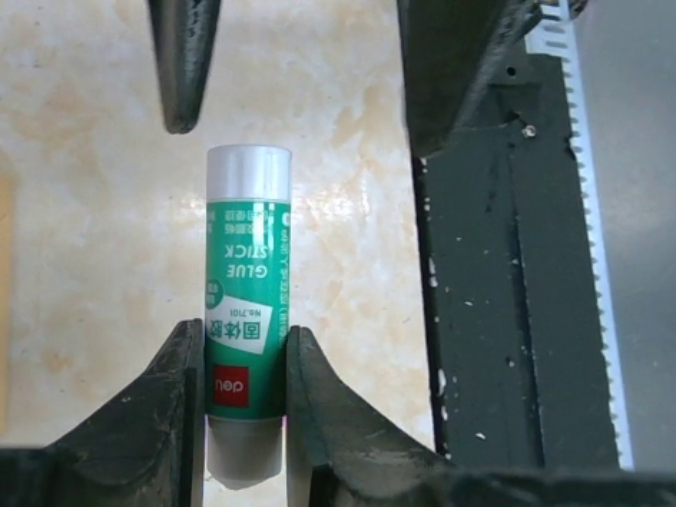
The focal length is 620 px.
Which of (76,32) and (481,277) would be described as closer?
(76,32)

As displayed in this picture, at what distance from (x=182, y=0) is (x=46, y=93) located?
250mm

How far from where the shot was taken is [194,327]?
0.136 metres

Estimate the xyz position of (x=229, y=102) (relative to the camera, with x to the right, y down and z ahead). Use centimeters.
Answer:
(-6.3, -8.7, 35.5)

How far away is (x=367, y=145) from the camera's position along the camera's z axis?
38.5 centimetres

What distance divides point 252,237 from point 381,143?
0.269 metres

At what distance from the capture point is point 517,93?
0.430m

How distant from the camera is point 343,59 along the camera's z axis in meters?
0.391

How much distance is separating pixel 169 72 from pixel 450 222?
30.0 centimetres

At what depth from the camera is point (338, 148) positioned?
37.6 centimetres

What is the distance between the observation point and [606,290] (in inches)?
16.79

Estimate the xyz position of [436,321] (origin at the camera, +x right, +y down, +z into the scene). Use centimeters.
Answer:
(5.6, 4.0, 37.8)

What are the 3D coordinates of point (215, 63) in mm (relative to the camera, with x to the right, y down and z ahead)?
(-72, -111, 356)

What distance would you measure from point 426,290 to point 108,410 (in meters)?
0.308

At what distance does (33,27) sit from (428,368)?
29.5cm

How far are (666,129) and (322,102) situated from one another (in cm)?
26.0

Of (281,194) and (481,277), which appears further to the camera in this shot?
(481,277)

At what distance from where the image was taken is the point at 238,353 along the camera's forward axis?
0.430 feet

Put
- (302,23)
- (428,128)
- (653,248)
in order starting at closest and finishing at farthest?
(428,128) → (302,23) → (653,248)

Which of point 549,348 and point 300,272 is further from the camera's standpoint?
point 549,348

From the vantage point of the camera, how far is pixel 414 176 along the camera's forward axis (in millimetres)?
398

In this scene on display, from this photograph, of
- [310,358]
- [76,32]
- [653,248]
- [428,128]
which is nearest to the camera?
[310,358]

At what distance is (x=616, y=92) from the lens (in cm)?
46.7
